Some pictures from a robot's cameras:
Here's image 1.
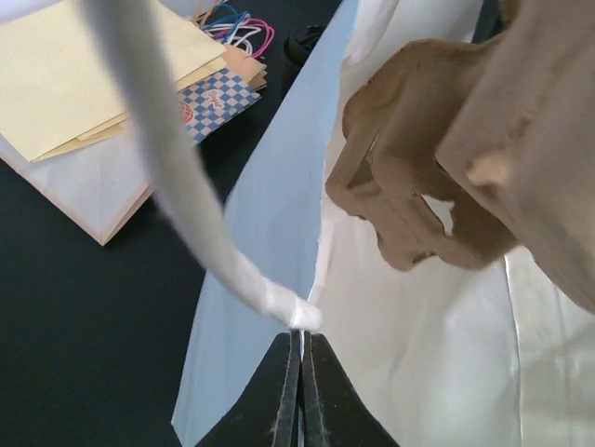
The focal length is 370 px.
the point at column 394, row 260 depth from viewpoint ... 16.7 centimetres.
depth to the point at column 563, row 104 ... 7.1 centimetres.
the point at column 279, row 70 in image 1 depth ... 56.3 centimetres.
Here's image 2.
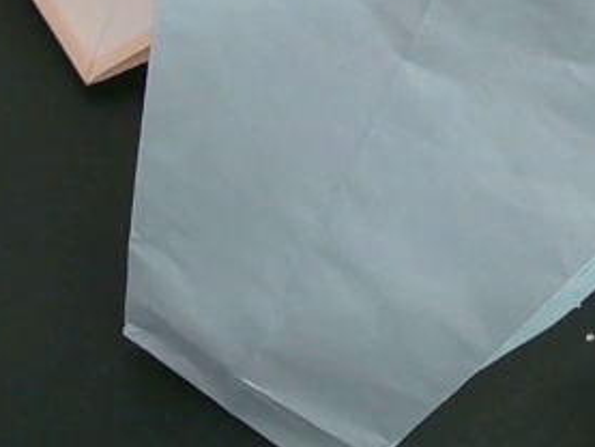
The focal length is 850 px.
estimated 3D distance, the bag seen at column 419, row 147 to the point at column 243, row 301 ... 10.7 centimetres.
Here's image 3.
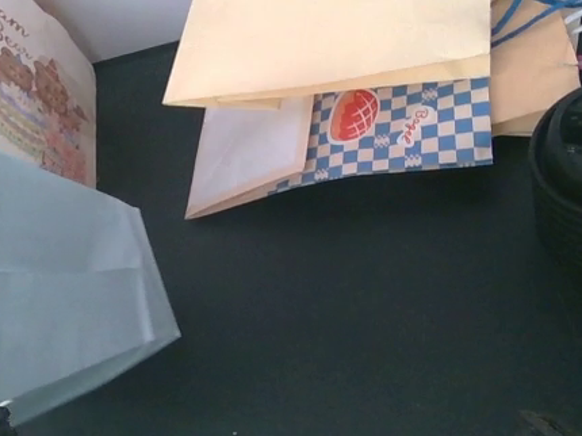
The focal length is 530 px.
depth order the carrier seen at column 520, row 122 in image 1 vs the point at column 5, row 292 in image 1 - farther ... The point at column 5, row 292 in image 1.
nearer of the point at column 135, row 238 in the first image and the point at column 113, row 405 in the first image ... The point at column 113, row 405 in the first image.
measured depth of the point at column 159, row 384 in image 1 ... 34.1 centimetres.
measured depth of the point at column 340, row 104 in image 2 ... 18.5 centimetres.
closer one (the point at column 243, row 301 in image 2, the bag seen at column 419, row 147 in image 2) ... The bag seen at column 419, row 147 in image 2.
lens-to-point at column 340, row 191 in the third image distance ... 45.5 centimetres.
